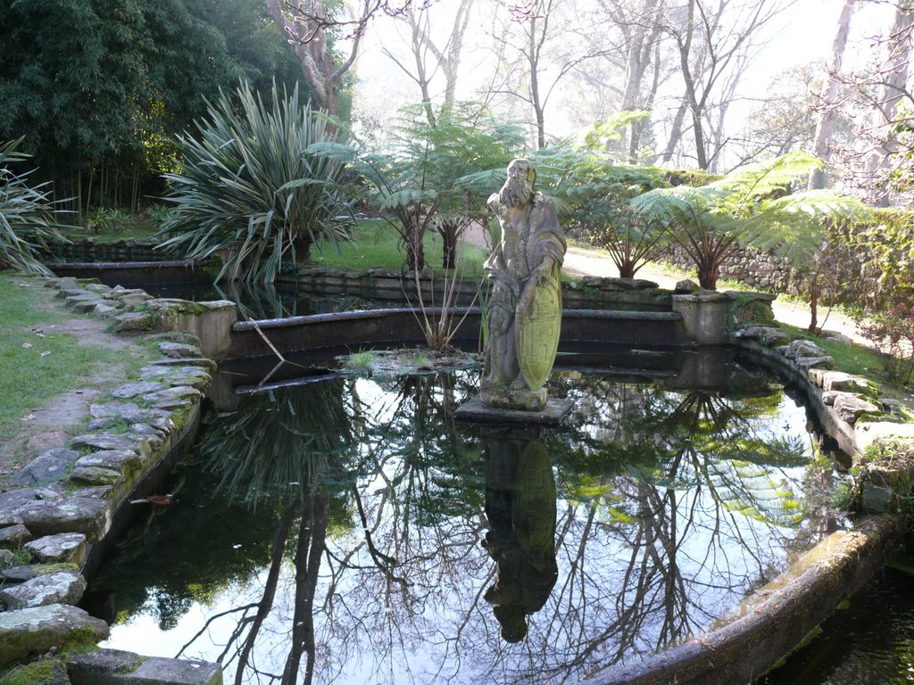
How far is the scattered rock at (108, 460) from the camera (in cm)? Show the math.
Edges: (76, 461), (141, 461)
True span ≈ 37.7 cm
Apparent span = 141 - 76 = 65 px
Focal length ≈ 740 px
Depth = focal length * true span / apparent span = 740 * 37.7 / 65 = 429.2 cm
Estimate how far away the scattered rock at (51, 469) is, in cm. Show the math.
Edges: (19, 483), (74, 450)
True span ≈ 35.5 cm
Apparent span = sqrt((74 - 19)^2 + (483 - 450)^2) = 64 px
Depth = focal length * true span / apparent span = 740 * 35.5 / 64 = 410.5 cm
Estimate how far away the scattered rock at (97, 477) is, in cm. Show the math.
Edges: (69, 477), (124, 477)
True span ≈ 29.7 cm
Apparent span = 124 - 69 = 55 px
Depth = focal length * true span / apparent span = 740 * 29.7 / 55 = 399.6 cm
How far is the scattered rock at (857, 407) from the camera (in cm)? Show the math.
Edges: (836, 396), (880, 414)
True span ≈ 36.9 cm
Apparent span = sqrt((880 - 836)^2 + (414 - 396)^2) = 48 px
Depth = focal length * true span / apparent span = 740 * 36.9 / 48 = 568.9 cm
